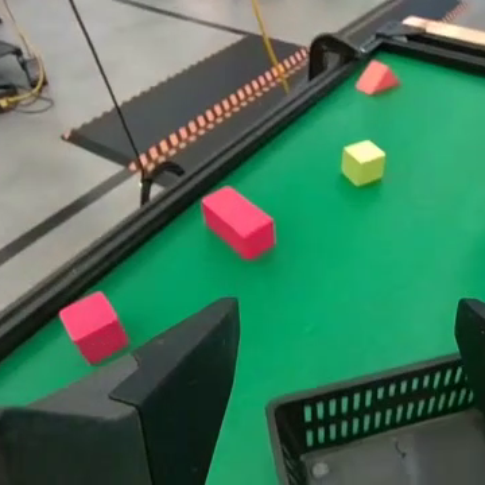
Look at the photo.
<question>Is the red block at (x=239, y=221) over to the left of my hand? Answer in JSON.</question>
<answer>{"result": true}</answer>
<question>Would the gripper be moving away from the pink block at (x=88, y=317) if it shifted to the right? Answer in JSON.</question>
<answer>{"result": true}</answer>
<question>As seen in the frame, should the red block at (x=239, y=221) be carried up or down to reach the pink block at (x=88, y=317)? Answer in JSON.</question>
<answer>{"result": "down"}</answer>
